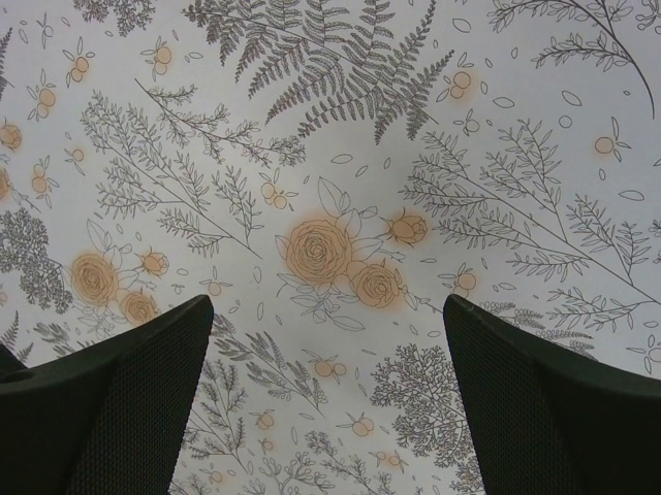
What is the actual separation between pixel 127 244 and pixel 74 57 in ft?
0.41

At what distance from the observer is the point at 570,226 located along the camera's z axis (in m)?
0.21

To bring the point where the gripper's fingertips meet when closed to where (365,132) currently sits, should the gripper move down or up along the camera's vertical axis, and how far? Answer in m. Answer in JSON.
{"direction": "up", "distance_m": 0.086}

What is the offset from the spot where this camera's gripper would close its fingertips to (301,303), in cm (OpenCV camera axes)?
(-1.8, 1.4, 10.9)

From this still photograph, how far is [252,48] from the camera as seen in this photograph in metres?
0.23

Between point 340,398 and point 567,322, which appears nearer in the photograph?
point 567,322

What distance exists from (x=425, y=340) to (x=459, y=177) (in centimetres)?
9.8

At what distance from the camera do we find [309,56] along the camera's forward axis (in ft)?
0.74

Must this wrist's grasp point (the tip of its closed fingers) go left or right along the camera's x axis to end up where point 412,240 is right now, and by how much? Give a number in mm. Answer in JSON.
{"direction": "right", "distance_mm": 48}

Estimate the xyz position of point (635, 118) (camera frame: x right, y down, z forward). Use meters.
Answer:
(0.149, -0.066, 0.197)

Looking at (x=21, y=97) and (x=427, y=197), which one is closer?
(x=427, y=197)

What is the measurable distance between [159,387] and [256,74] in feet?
0.63

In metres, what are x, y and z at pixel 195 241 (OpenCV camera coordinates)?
(-0.089, -0.007, 0.267)

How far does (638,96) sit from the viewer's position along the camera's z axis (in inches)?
7.66

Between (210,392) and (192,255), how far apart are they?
0.10 m

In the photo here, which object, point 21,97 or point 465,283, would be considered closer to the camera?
point 465,283

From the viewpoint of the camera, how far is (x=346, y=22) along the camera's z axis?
0.22 metres

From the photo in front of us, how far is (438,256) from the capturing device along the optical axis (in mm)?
232

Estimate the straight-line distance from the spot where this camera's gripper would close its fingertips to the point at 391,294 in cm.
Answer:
10.1

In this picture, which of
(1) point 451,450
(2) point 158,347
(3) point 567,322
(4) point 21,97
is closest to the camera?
(2) point 158,347

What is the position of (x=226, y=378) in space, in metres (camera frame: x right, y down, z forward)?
(-0.073, 0.089, 0.283)

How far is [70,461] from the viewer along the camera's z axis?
0.07m

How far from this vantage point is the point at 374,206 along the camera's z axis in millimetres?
235

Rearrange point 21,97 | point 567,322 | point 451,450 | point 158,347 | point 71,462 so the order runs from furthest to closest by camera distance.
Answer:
1. point 21,97
2. point 451,450
3. point 567,322
4. point 158,347
5. point 71,462

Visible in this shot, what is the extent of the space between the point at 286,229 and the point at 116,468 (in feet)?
0.58

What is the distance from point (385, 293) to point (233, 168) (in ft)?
0.40

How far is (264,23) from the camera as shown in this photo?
22.9 centimetres
